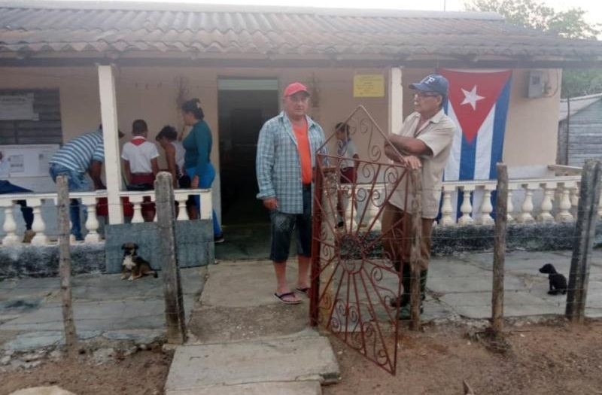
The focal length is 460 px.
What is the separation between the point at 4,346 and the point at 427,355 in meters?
3.00

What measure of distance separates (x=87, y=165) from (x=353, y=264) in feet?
12.4

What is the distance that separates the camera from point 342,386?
280 cm

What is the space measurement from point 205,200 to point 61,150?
178 centimetres

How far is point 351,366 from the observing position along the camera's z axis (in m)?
3.02

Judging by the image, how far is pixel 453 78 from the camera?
5664 millimetres

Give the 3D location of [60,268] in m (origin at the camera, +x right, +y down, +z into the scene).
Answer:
(-1.63, 0.49, 3.11)

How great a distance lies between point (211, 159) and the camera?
6.58 metres

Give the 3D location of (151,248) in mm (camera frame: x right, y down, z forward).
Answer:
(-1687, 578, 5172)

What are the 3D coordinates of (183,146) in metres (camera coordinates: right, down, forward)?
(-1.48, -0.65, 5.80)

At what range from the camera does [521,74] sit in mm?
6734

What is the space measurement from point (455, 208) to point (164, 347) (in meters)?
4.01

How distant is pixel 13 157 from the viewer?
6.11 metres

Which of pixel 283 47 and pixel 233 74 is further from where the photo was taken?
pixel 233 74

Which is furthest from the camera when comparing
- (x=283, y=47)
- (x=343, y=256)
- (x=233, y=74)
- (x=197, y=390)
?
(x=233, y=74)

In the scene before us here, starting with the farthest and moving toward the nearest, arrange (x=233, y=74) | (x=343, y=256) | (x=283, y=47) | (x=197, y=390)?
(x=233, y=74)
(x=283, y=47)
(x=343, y=256)
(x=197, y=390)

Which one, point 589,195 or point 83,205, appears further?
point 83,205

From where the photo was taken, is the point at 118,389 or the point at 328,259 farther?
the point at 328,259

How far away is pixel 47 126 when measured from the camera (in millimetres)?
6164

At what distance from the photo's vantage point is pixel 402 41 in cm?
532

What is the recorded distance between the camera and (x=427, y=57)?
515cm

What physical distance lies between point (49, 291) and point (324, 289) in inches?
115

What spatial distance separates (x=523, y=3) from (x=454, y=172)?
18451mm
